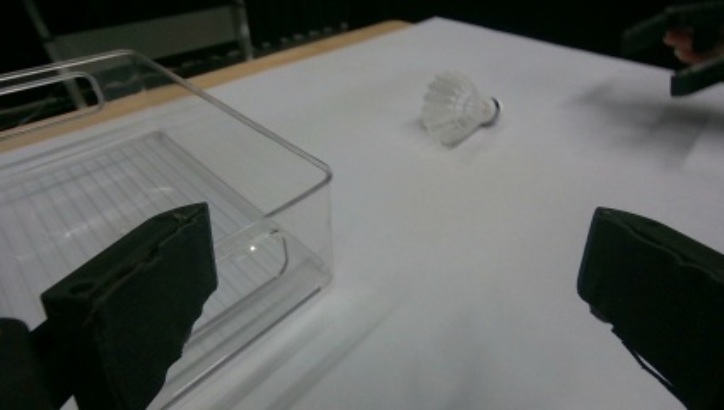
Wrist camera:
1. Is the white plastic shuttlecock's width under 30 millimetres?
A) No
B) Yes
A)
